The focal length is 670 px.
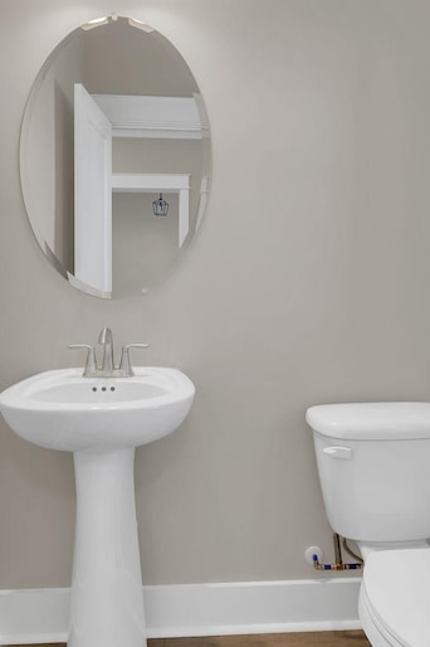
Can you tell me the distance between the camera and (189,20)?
1952mm

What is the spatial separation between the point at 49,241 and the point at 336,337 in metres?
0.92

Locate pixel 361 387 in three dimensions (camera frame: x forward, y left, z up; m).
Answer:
(2.09, -0.45, -0.19)

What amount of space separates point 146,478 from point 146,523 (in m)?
0.13

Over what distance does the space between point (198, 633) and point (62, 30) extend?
73.0 inches

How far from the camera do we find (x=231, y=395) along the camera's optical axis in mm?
2072

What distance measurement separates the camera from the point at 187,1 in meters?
1.95

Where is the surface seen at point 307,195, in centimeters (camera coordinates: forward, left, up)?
(203, -28, 39)

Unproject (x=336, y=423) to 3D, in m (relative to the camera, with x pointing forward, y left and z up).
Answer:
(1.87, -0.33, -0.27)

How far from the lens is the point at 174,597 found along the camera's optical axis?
210 cm

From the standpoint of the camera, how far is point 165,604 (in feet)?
6.90

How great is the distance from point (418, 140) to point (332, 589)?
1.41 metres

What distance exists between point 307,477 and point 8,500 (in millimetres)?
911

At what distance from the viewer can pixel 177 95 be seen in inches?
77.3

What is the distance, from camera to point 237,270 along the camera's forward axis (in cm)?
204

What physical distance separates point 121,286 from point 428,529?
1114 mm

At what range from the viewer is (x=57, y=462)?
2.06 meters

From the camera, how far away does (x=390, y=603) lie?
145cm
